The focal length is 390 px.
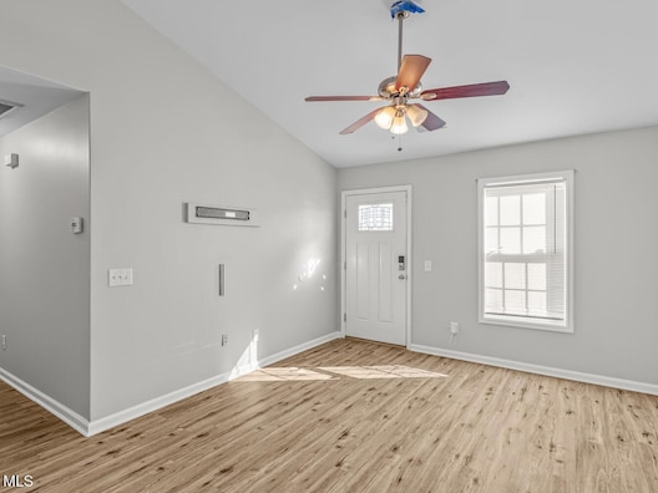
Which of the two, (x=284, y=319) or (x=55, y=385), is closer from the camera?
(x=55, y=385)

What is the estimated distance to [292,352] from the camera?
4.70m

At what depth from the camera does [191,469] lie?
235cm

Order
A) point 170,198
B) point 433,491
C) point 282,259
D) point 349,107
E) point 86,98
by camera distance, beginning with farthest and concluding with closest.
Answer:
1. point 282,259
2. point 349,107
3. point 170,198
4. point 86,98
5. point 433,491

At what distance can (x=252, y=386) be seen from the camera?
3702 millimetres

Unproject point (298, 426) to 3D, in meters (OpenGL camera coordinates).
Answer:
(-0.23, -1.34, -2.93)

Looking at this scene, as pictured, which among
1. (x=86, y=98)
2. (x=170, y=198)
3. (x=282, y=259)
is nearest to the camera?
(x=86, y=98)

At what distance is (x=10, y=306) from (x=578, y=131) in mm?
5663

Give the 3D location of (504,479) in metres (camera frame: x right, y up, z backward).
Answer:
(1.01, -1.35, -2.31)

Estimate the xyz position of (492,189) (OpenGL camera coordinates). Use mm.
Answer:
(1834, 638, -4416)

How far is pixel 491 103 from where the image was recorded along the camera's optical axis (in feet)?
11.4

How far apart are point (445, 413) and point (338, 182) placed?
338 cm

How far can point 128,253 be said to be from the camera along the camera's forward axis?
2957 mm

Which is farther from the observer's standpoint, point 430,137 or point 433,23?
point 430,137

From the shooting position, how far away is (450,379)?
3968 millimetres

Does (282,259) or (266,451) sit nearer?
(266,451)

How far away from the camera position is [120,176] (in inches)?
114

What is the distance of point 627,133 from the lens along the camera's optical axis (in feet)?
12.2

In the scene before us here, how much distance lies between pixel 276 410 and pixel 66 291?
1867 mm

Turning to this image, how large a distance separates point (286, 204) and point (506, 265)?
101 inches

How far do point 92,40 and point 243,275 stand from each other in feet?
7.65

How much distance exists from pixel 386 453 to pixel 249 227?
8.08 feet

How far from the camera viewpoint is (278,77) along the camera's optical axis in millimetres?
3508
